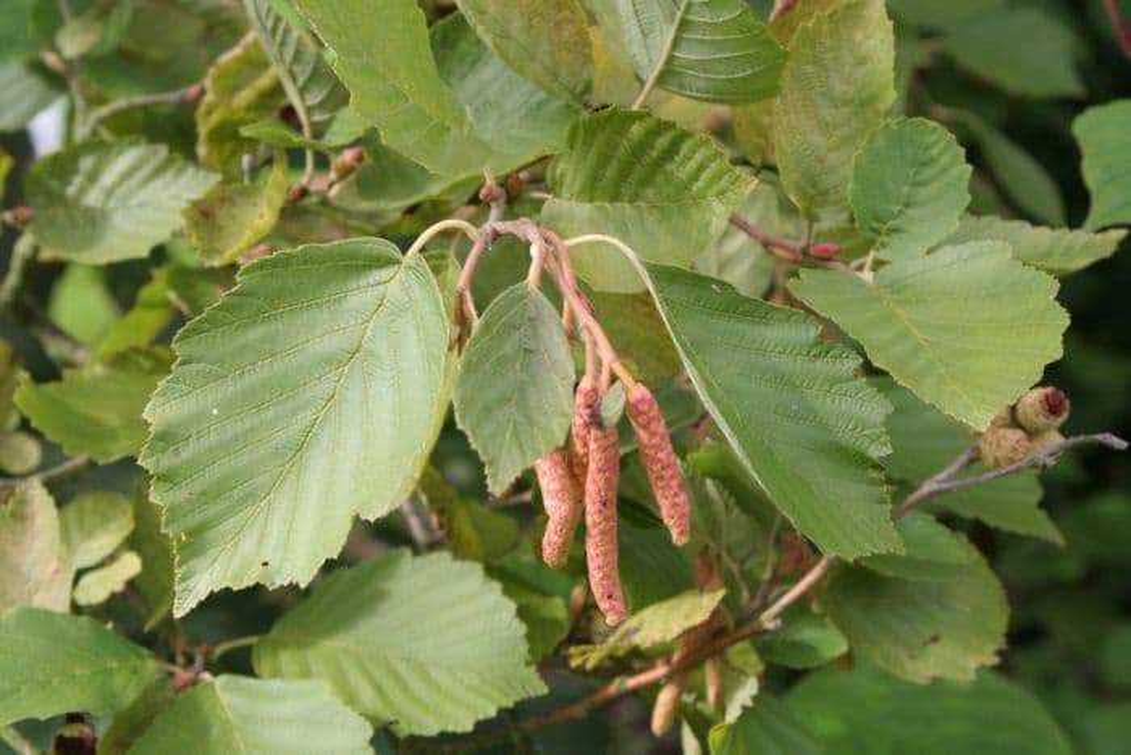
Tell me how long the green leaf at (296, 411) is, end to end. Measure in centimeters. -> 7.4 cm.
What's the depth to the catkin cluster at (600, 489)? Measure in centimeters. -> 39.2 cm.
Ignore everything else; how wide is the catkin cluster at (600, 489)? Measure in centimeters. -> 2.6 cm.
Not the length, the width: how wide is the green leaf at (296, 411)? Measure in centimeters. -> 4.8 cm.
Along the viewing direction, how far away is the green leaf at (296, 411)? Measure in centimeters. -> 40.6 cm.
